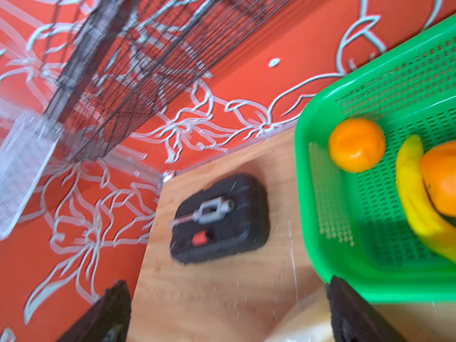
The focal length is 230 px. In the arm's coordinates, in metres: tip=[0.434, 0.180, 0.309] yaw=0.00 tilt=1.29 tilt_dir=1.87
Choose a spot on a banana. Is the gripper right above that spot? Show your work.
Banana: at (428, 222)
Going straight down, the gripper lands at: (422, 333)
Gap right in the picture ≈ 0.056 m
Gap up in the picture ≈ 0.088 m
Picture right, in the arm's axes = (cos(yaw), sin(yaw)) = (cos(0.00), sin(0.00)) = (1.000, 0.000)
Picture up, in the arm's axes = (-sin(yaw), cos(yaw)) = (0.000, 1.000)
Move = gap right × picture right + gap up × picture up = 0.056 × (1.000, 0.000) + 0.088 × (0.000, 1.000) = (0.056, 0.088) m
New position = tip + move = (0.434, 0.180) + (0.056, 0.088) = (0.490, 0.268) m
Distance to move = √(0.056² + 0.088²) = 0.104 m
Lined up (within 0.02 m)? 0.104 ≥ 0.02, so no
